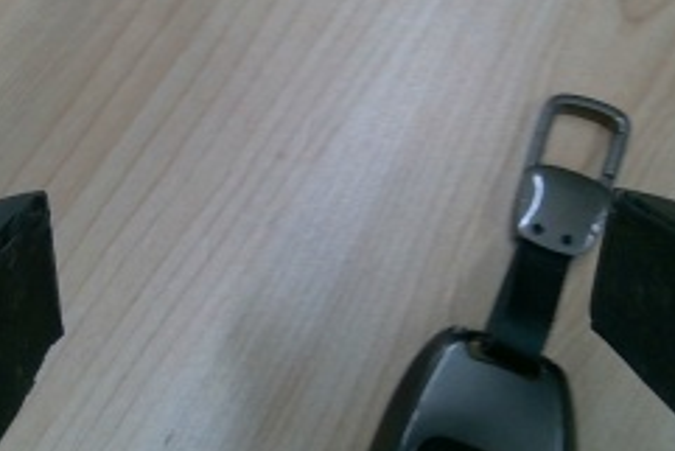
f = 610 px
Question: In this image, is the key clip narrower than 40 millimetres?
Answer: yes

